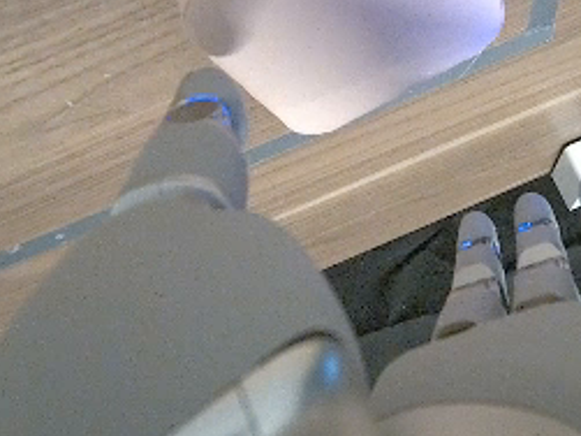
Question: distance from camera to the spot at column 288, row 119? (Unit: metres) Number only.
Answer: 0.199

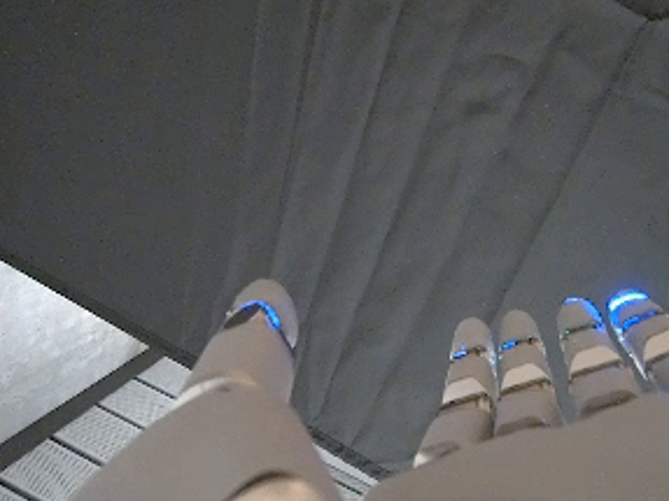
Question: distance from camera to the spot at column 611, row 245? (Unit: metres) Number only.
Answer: 0.664

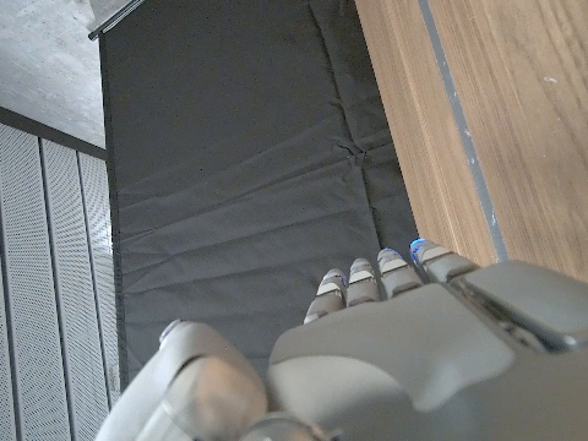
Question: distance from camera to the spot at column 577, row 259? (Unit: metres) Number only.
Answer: 0.157

